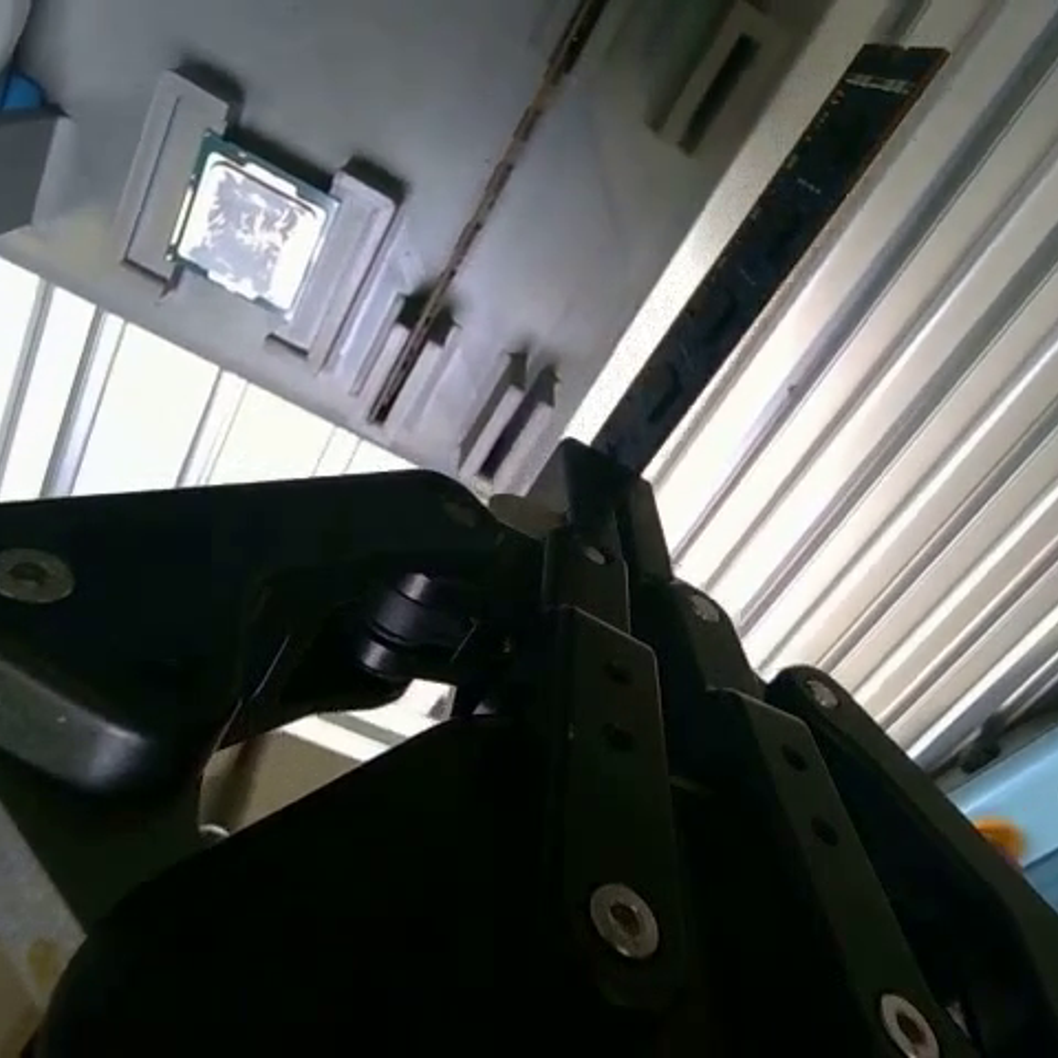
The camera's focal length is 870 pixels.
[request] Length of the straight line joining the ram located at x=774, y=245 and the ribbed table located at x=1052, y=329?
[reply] Close to 7.1 in.
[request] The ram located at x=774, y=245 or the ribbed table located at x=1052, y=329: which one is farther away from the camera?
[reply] My answer is the ribbed table.
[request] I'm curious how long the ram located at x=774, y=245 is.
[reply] It's 3.1 in long.
